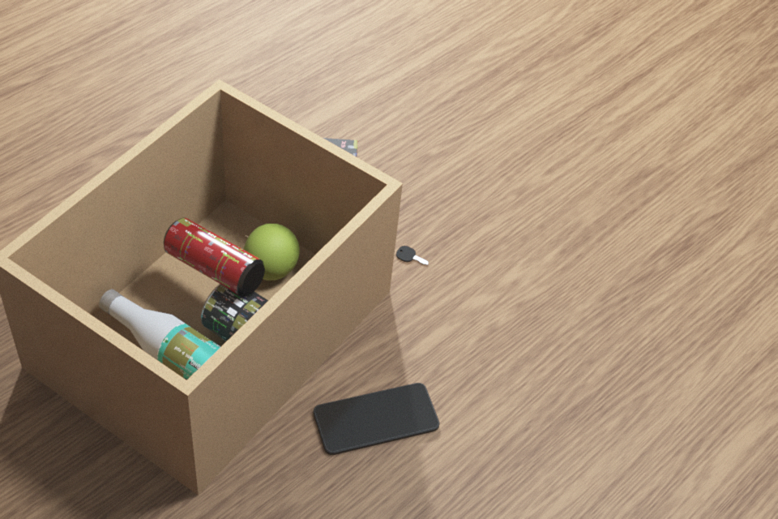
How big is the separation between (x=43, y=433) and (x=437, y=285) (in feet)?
1.85

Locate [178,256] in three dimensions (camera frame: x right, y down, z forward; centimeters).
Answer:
(-27.3, -0.4, 152.4)

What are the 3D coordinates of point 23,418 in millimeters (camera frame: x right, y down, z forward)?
(-458, 198, 1469)

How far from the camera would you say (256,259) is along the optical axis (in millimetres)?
1490

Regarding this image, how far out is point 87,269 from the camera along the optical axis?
150.4 centimetres

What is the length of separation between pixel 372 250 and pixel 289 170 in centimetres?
17.4

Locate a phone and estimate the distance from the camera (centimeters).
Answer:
(375, 418), 149.7 centimeters

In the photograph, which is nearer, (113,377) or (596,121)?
(113,377)

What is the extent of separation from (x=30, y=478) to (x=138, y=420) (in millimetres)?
160

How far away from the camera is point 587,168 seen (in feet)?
5.99

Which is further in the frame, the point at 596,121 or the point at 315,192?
the point at 596,121

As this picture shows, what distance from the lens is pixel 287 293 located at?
1348 mm

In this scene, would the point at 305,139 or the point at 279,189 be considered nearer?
the point at 305,139

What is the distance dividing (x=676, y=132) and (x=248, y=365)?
2.917 feet

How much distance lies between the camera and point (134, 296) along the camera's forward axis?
1599 mm

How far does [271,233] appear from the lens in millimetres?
1586

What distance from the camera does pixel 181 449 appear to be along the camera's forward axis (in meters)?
1.36

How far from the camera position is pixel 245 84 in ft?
6.20
